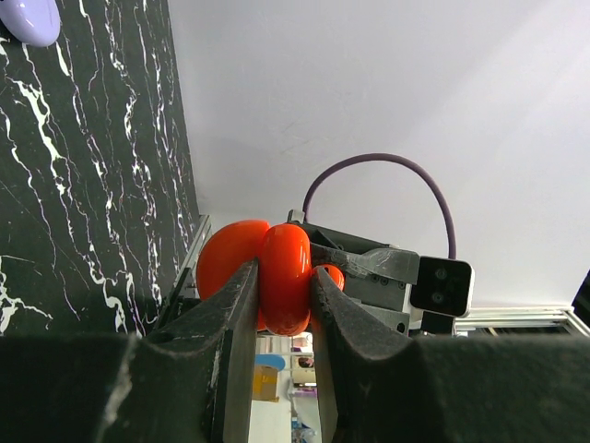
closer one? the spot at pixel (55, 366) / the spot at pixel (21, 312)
In the depth comparison of the spot at pixel (55, 366) and the spot at pixel (21, 312), the closer one is the spot at pixel (55, 366).
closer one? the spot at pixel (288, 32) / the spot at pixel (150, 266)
In the depth comparison of the spot at pixel (288, 32) and the spot at pixel (150, 266), the closer one is the spot at pixel (150, 266).
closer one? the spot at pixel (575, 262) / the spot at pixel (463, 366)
In the depth comparison of the spot at pixel (575, 262) and the spot at pixel (463, 366), the closer one is the spot at pixel (463, 366).
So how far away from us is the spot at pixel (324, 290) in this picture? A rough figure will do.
The camera sees the spot at pixel (324, 290) at a depth of 11 cm.
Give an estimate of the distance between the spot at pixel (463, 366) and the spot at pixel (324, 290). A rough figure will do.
The vector from the spot at pixel (463, 366) to the spot at pixel (324, 290) has a length of 8 cm.
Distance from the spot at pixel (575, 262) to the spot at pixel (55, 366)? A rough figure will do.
The real-world distance between the spot at pixel (55, 366) and the spot at pixel (575, 262) is approximately 110 cm.
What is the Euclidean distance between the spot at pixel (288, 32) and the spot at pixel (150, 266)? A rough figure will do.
The real-world distance between the spot at pixel (288, 32) and the spot at pixel (150, 266) is approximately 46 cm.
